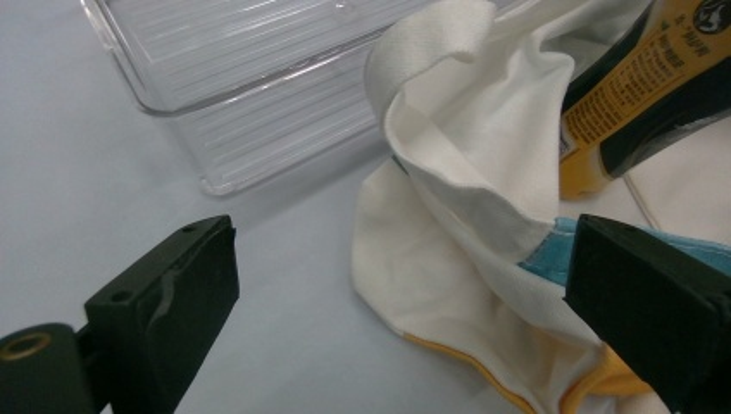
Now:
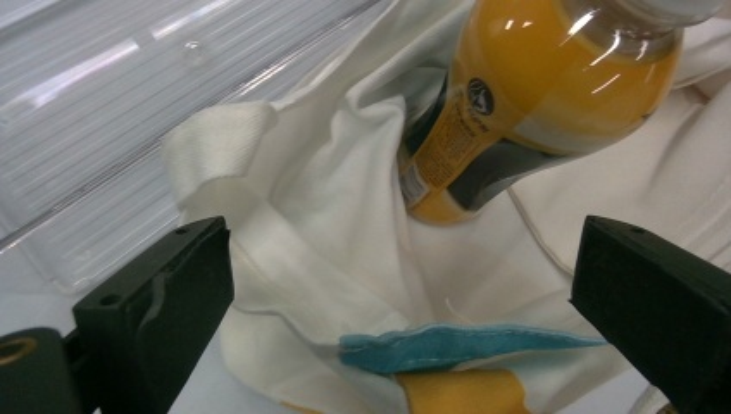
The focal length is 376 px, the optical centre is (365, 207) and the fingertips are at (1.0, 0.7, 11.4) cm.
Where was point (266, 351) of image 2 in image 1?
[398, 277]
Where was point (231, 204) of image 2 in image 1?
[407, 119]
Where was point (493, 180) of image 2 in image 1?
[666, 129]
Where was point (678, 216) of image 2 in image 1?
out of view
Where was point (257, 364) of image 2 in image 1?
[386, 289]
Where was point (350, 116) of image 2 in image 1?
[526, 58]
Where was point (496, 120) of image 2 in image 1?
[726, 37]
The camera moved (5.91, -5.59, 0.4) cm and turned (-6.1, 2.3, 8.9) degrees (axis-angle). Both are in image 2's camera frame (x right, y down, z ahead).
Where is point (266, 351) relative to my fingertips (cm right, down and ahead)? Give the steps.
In image 1: (398, 277)
Lens distortion: small
With the camera's turn undone = (398, 277) rotated by (6.1, -2.3, -8.9) degrees = (390, 232)
Disparity in x = 390 − 266 = 124 px
Pixels from centre = 390 − 365 = 25 px
Depth = (focal length × move right − pixels from centre × move ahead) / disparity = (376 × 5.91 − 25 × 0.4) / 124 = (2222.16 − 10) / 124 = 2212.16 / 124 = 17.8 cm
Right of the camera = (x − centre x) × depth / focal length = (266 − 365) × 17.8 / 376 = -4.7 cm
Down from the camera = (y − centre y) × depth / focal length = (351 − 207) × 17.8 / 376 = 6.8 cm
Offset = (right, down, depth) − fingertips = (-4.7, 6.8, 17.8) − (1.0, 0.7, 11.4) = (-5.7, 6.1, 6.4) cm
Would closing now pinch that exact spot? no
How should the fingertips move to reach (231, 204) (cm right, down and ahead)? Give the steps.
In image 1: (407, 119)
Lens distortion: small
With the camera's turn undone = (407, 119) rotated by (6.1, -2.3, -8.9) degrees = (375, 72)
Disparity in x = 375 − 231 = 144 px
Pixels from centre = 375 − 365 = 10 px
Depth = (focal length × move right − pixels from centre × move ahead) / disparity = (376 × 5.91 − 10 × 0.4) / 144 = (2222.16 − 4) / 144 = 2218.16 / 144 = 15.4 cm
Right of the camera = (x − centre x) × depth / focal length = (231 − 365) × 15.4 / 376 = -5.5 cm
Down from the camera = (y − centre y) × depth / focal length = (204 − 207) × 15.4 / 376 = -0.1 cm
Offset = (right, down, depth) − fingertips = (-5.5, -0.1, 15.4) − (1.0, 0.7, 11.4) = (-6.5, -0.8, 4.0) cm
Would closing now pinch that exact spot? no
